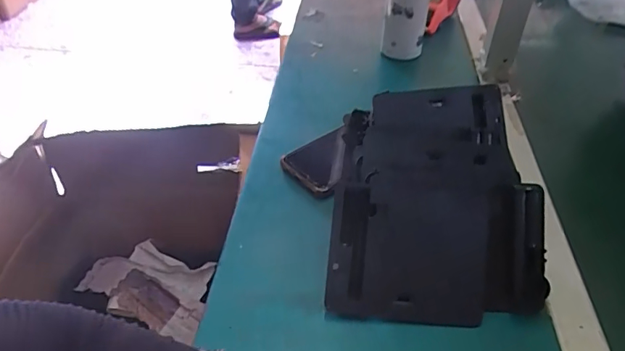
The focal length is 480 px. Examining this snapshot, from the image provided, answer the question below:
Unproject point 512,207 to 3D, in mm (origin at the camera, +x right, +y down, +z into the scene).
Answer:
(174, 27, 417)

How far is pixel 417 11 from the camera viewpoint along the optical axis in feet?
2.427

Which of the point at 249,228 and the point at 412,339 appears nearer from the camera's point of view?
the point at 412,339

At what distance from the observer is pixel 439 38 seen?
890mm

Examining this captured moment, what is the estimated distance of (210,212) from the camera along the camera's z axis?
3.163 feet

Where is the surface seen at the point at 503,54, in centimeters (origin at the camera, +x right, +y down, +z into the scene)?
(27.3, -17.3, 68.5)

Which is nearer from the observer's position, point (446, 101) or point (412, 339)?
point (412, 339)

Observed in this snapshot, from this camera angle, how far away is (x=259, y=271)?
0.450 meters

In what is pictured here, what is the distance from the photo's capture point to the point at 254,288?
1.424 feet

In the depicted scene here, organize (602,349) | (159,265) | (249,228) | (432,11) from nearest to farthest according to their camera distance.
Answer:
(602,349)
(249,228)
(432,11)
(159,265)

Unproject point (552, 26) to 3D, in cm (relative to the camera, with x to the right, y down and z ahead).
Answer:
(47.2, -29.2, 94.1)

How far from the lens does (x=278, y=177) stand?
21.97 inches

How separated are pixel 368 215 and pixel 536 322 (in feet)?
0.550

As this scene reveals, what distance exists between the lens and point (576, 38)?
0.979m

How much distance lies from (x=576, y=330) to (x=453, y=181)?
16.0 cm

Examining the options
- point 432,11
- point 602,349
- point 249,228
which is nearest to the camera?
point 602,349

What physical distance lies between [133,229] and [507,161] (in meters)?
0.780

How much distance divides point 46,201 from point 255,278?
665 millimetres

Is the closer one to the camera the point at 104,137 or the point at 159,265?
the point at 104,137

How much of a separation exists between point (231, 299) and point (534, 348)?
0.846 feet

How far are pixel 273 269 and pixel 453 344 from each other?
170mm

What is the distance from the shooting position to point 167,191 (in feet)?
3.094

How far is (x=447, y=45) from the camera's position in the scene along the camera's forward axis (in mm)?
934
